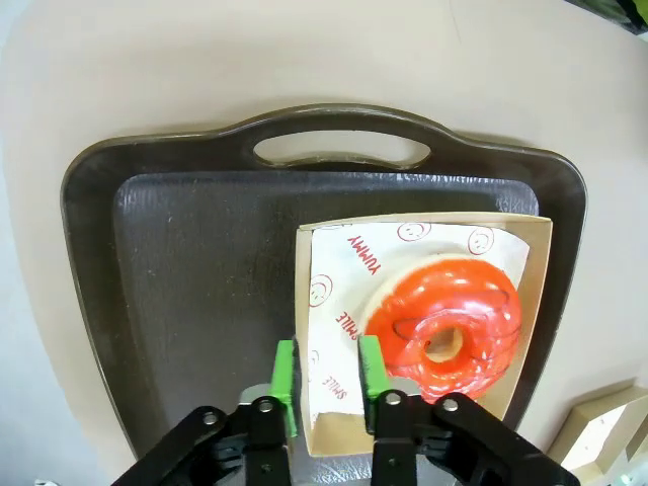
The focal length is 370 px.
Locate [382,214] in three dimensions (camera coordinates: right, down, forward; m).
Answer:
(0.031, -0.018, 0.194)

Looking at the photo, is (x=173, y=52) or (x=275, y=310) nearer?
(x=173, y=52)

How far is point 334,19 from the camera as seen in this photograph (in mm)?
161

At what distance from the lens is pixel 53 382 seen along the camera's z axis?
220mm

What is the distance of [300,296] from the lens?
180 millimetres

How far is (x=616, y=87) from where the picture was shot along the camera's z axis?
17.8 cm

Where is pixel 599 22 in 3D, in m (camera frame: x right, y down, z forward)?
(0.189, -0.154, 0.162)

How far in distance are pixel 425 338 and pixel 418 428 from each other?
8.7 centimetres

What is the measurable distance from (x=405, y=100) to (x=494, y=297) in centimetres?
11.0

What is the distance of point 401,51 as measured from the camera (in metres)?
0.168

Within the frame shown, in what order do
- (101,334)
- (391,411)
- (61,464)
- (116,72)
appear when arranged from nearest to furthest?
(391,411) < (116,72) < (101,334) < (61,464)

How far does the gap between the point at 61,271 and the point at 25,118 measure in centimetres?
10.0

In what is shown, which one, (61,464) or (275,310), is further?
(61,464)

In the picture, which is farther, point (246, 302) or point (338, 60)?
point (246, 302)

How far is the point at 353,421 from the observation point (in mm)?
217

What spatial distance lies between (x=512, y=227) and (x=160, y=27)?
0.690ft

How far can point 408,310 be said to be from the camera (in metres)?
0.170

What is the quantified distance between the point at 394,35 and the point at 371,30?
1.2 centimetres

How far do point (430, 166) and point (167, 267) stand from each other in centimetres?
15.4

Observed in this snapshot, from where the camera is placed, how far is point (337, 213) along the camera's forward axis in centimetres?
19.2

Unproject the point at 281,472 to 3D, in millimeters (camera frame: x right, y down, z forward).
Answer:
(-9, 51, 72)

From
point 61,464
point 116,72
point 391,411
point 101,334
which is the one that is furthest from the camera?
point 61,464

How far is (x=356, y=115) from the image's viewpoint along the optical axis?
0.476ft
